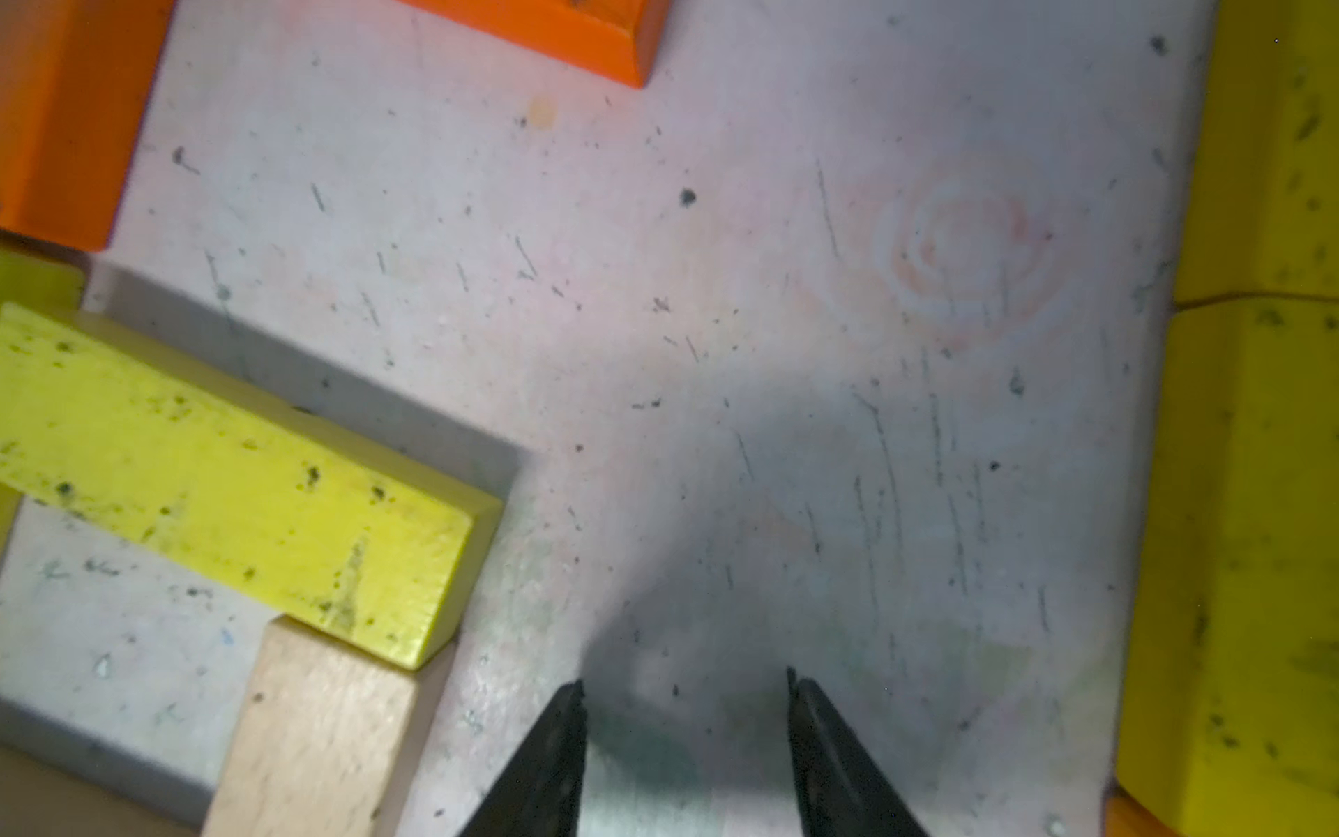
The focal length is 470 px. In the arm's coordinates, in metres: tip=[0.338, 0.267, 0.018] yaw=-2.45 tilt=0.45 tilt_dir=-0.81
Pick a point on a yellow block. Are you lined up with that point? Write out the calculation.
Yellow block: at (146, 443)
Going straight down, the gripper lands at: (677, 692)
Error right in the image ~ -0.095 m
Error up in the image ~ 0.048 m
Image right, in the arm's axes = (cos(yaw), sin(yaw)) = (cos(-2.45), sin(-2.45)) = (-0.770, -0.638)
Image up, in the arm's axes = (-sin(yaw), cos(yaw)) = (0.638, -0.770)
Move = error right * image right + error up * image up = -0.095 * (-0.770, -0.638) + 0.048 * (0.638, -0.770) = (0.104, 0.024) m
Target = tip + move = (0.338, 0.267) + (0.104, 0.024) = (0.442, 0.291) m
Distance to move = sqrt(0.104**2 + 0.024**2) = 0.107 m
Lined up (within 0.02 m)? 0.107 >= 0.02, so no
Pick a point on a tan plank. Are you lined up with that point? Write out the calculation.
Tan plank: at (337, 713)
Going straight down, the gripper lands at: (677, 692)
Error right in the image ~ -0.063 m
Error up in the image ~ 0.001 m
Image right, in the arm's axes = (cos(yaw), sin(yaw)) = (cos(-2.45), sin(-2.45)) = (-0.770, -0.638)
Image up, in the arm's axes = (-sin(yaw), cos(yaw)) = (0.638, -0.770)
Move = error right * image right + error up * image up = -0.063 * (-0.770, -0.638) + 0.001 * (0.638, -0.770) = (0.049, 0.039) m
Target = tip + move = (0.338, 0.267) + (0.049, 0.039) = (0.387, 0.306) m
Distance to move = sqrt(0.049**2 + 0.039**2) = 0.063 m
Lined up (within 0.02 m)? 0.063 >= 0.02, so no
